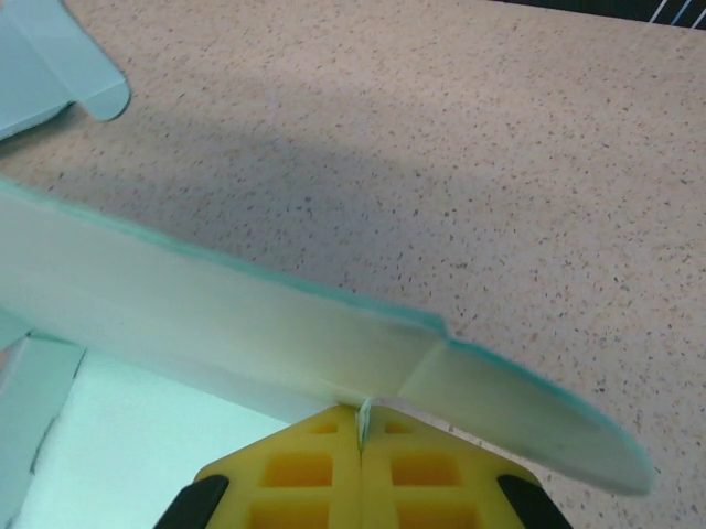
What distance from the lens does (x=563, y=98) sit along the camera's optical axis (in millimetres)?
339

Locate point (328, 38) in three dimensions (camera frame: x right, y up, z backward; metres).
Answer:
(-0.022, 0.196, -0.364)

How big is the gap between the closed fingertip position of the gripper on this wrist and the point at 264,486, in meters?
0.033

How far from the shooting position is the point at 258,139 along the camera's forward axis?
0.311 meters

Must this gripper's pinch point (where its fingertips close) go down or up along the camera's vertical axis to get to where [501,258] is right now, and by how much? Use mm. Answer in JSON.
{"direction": "up", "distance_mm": 41}

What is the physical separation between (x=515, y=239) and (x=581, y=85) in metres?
0.168

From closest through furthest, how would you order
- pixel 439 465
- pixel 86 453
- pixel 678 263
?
pixel 439 465 < pixel 86 453 < pixel 678 263

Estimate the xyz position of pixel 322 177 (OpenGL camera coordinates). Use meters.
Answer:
(-0.022, 0.063, -0.297)

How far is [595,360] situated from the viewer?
9.59 inches

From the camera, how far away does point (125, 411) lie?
0.209m

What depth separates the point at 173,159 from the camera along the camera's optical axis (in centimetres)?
30.1

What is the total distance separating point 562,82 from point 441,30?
0.111 meters

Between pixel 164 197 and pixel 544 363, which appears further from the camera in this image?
pixel 164 197

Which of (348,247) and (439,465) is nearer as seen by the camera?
(439,465)

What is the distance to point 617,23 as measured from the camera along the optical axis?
1.264 ft

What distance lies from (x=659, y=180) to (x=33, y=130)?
0.452 metres

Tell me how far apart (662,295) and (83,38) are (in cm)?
47.2

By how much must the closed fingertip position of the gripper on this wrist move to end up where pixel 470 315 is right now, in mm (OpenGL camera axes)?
(67, 7, -161)

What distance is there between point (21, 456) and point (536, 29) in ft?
1.533

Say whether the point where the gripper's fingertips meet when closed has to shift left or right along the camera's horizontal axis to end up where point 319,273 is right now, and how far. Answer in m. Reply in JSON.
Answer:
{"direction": "left", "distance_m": 0.023}

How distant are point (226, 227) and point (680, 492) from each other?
0.288 meters

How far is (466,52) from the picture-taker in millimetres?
361

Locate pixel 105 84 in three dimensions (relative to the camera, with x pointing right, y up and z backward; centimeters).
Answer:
(-19.3, 14.3, -33.0)

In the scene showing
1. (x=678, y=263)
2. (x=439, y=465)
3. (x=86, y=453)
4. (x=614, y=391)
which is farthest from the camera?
(x=678, y=263)

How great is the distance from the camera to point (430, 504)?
58mm

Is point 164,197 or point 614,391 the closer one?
point 614,391

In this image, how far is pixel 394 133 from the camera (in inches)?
12.48
